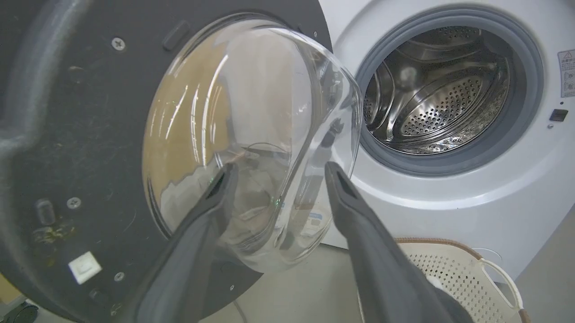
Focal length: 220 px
Input: depth check: the surface at (x=170, y=221) vs the surface at (x=66, y=126), which is farther
Output: surface at (x=170, y=221)
Input: depth check: the surface at (x=503, y=273) vs the surface at (x=147, y=262), which is farther
Output: surface at (x=503, y=273)
Input: depth check: the surface at (x=324, y=38) vs the surface at (x=113, y=271), which is farther
Output: surface at (x=324, y=38)
Input: What is the Euclidean distance between the surface at (x=170, y=221) and the surface at (x=258, y=134), in cm? Digits only.
Output: 11.1
